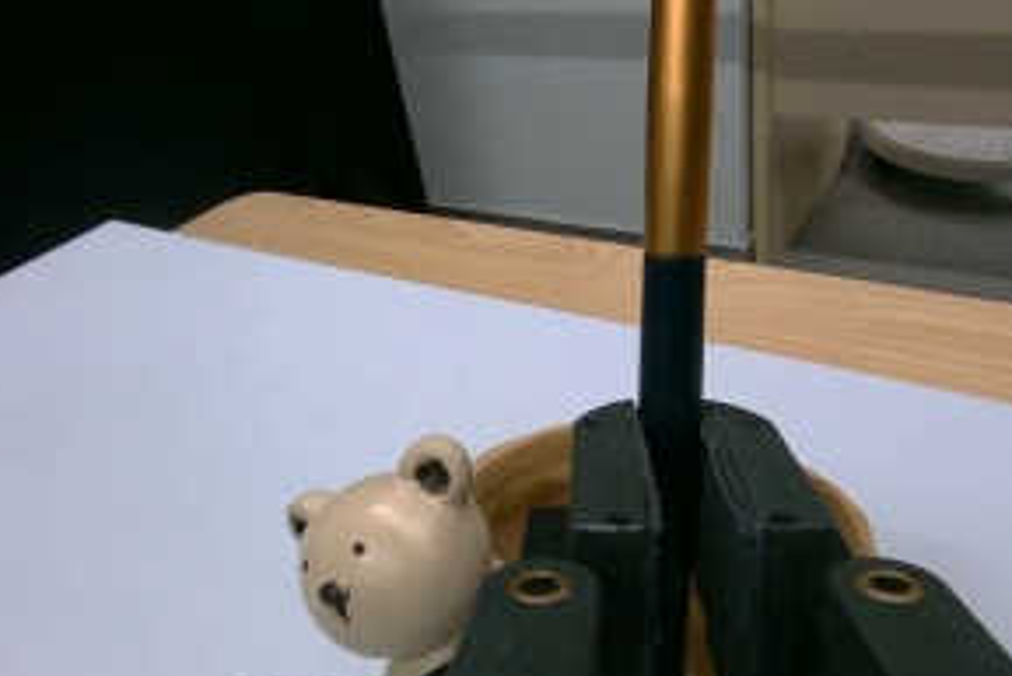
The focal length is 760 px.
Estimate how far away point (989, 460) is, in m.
0.231
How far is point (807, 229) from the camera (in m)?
1.620
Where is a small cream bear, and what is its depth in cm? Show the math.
Pixel: (393, 537)
Endpoints: (309, 611), (487, 528)
Size in pixels = sqrt((487 - 309)^2 + (611 - 528)^2) = 196 px
Real size ≈ 2.5 cm
Distance from the camera = focal length * real size / size in pixels = 760 * 2.5 / 196 = 9.7 cm
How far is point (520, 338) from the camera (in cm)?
31.5
